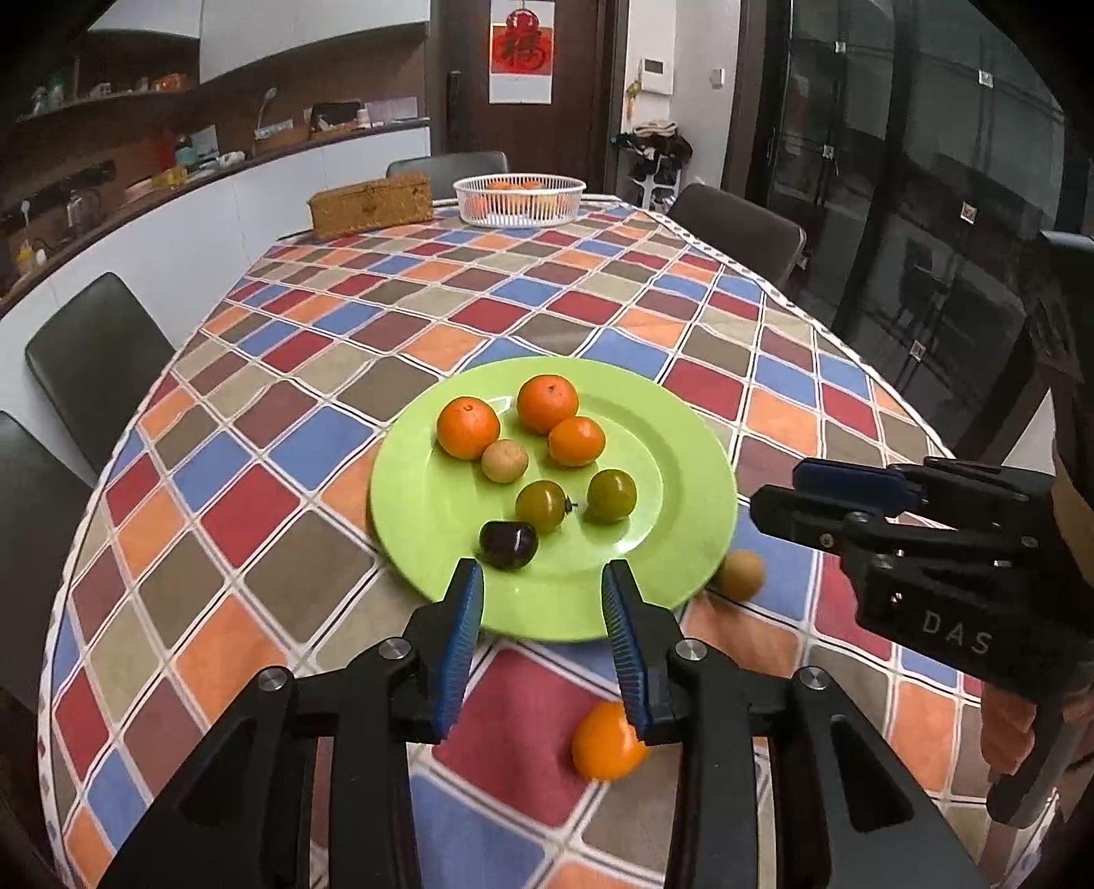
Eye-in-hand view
In the robot's view, is the tan fruit @ x=503, y=461 narrower than 6 centimeters?
Yes

Measured against the wicker box @ x=401, y=199, does the green tomato @ x=613, y=495 sit left or right in the frame?
Right

Does the width of the green tomato @ x=613, y=495 fall short of 4 centimeters?
Yes

To put the green tomato @ x=613, y=495 where the green plate @ x=431, y=501 is, should it go right or left in the photo?
Left

